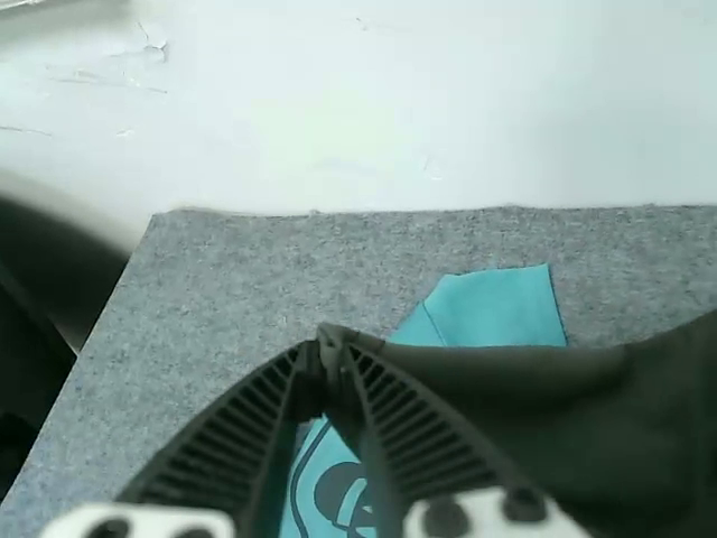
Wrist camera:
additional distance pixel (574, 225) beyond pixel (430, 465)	29.1 cm
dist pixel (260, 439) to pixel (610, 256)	34.5 cm
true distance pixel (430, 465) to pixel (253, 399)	4.0 cm
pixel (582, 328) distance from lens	35.5 cm
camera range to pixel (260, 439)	9.6 cm
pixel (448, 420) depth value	9.7 cm
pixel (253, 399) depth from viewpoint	10.7 cm
